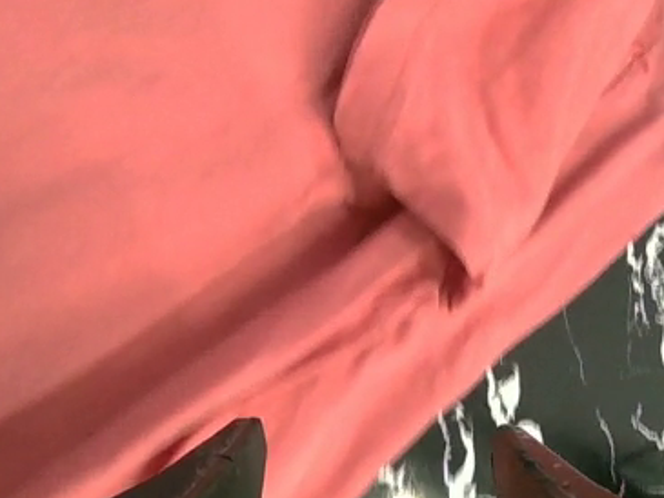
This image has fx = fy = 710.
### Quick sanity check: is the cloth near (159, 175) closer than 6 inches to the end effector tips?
yes

